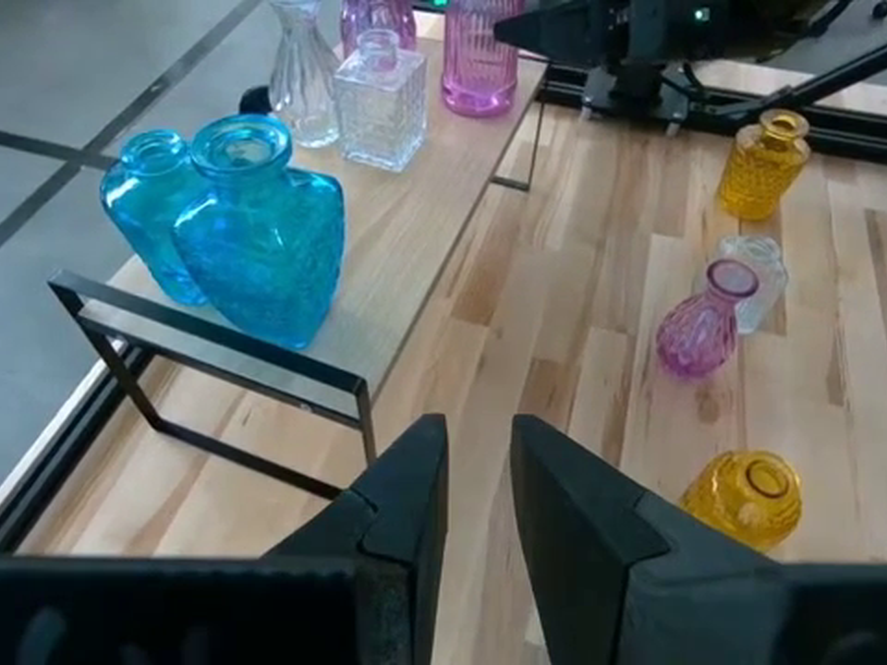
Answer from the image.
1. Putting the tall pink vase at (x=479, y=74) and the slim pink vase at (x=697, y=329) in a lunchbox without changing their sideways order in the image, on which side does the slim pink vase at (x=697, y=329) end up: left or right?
Right
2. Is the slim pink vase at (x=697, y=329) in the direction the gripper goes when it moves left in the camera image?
No
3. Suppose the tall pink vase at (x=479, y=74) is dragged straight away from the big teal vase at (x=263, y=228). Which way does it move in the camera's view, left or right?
Right
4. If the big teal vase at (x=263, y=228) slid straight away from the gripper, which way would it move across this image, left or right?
Left
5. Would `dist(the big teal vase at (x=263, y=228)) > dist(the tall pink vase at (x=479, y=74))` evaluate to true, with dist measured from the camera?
No
